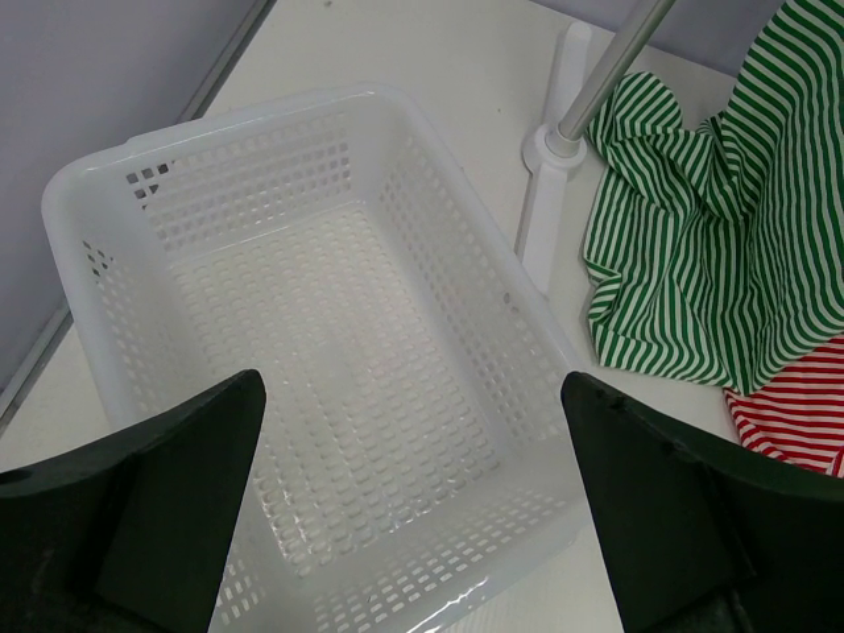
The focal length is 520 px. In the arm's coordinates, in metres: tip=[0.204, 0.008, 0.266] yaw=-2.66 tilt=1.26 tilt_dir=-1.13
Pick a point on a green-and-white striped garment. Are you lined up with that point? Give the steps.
Green-and-white striped garment: at (714, 251)
Spot straight below the gripper: (365, 476)
Offset right in the picture ≈ 0.315 m
Offset up in the picture ≈ 0.211 m
Picture right, in the arm's axes = (cos(yaw), sin(yaw)) = (cos(-2.66), sin(-2.66)) = (-0.886, -0.463)
Picture up, in the arm's axes = (-sin(yaw), cos(yaw)) = (0.463, -0.886)
Move = offset right * picture right + offset up * picture up = 0.315 * (-0.886, -0.463) + 0.211 * (0.463, -0.886) = (-0.181, -0.333) m
Goal = tip + move = (0.204, 0.008) + (-0.181, -0.333) = (0.023, -0.325) m
Distance to move = sqrt((-0.181)^2 + (-0.333)^2) = 0.379 m
Lined up (within 0.02 m)? 0.379 >= 0.02, so no
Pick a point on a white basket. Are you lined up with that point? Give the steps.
White basket: at (306, 240)
Spot straight below the gripper: (365, 476)
Offset right in the picture ≈ -0.063 m
Offset up in the picture ≈ 0.195 m
Picture right, in the arm's axes = (cos(yaw), sin(yaw)) = (cos(-2.66), sin(-2.66)) = (-0.886, -0.463)
Picture up, in the arm's axes = (-sin(yaw), cos(yaw)) = (0.463, -0.886)
Move = offset right * picture right + offset up * picture up = -0.063 * (-0.886, -0.463) + 0.195 * (0.463, -0.886) = (0.146, -0.144) m
Goal = tip + move = (0.204, 0.008) + (0.146, -0.144) = (0.350, -0.136) m
Distance to move = sqrt(0.146^2 + (-0.144)^2) = 0.205 m
Lined up (within 0.02 m)? 0.205 >= 0.02, so no
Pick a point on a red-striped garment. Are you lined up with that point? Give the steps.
Red-striped garment: at (789, 421)
Spot straight below the gripper: (365, 476)
Offset right in the picture ≈ 0.357 m
Offset up in the picture ≈ 0.053 m
Picture right, in the arm's axes = (cos(yaw), sin(yaw)) = (cos(-2.66), sin(-2.66)) = (-0.886, -0.463)
Picture up, in the arm's axes = (-sin(yaw), cos(yaw)) = (0.463, -0.886)
Move = offset right * picture right + offset up * picture up = 0.357 * (-0.886, -0.463) + 0.053 * (0.463, -0.886) = (-0.292, -0.212) m
Goal = tip + move = (0.204, 0.008) + (-0.292, -0.212) = (-0.088, -0.204) m
Distance to move = sqrt((-0.292)^2 + (-0.212)^2) = 0.361 m
Lined up (within 0.02 m)? 0.361 >= 0.02, so no
